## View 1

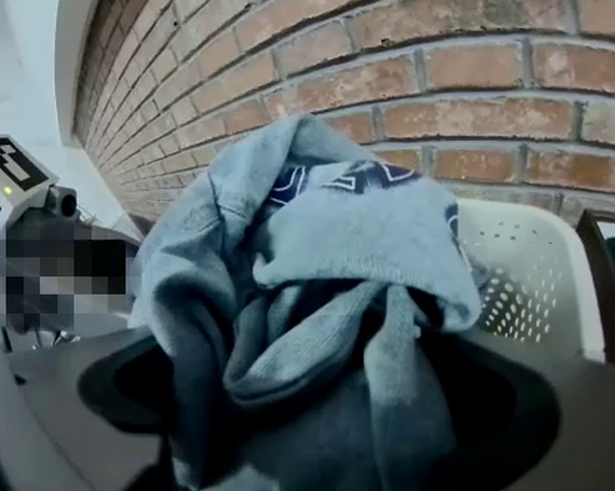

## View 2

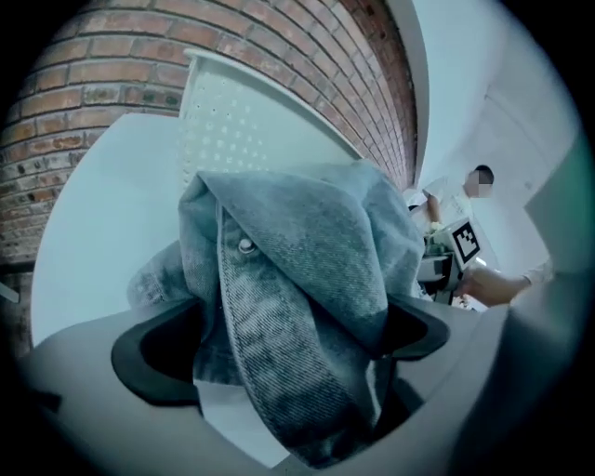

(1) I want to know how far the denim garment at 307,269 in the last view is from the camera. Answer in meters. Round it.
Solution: Around 0.07 metres.
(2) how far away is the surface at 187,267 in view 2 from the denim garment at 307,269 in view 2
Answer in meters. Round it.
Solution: Around 0.07 metres.
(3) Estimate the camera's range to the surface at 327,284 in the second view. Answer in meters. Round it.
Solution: Around 0.07 metres.
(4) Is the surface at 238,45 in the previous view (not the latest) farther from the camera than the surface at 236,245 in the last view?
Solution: Yes.
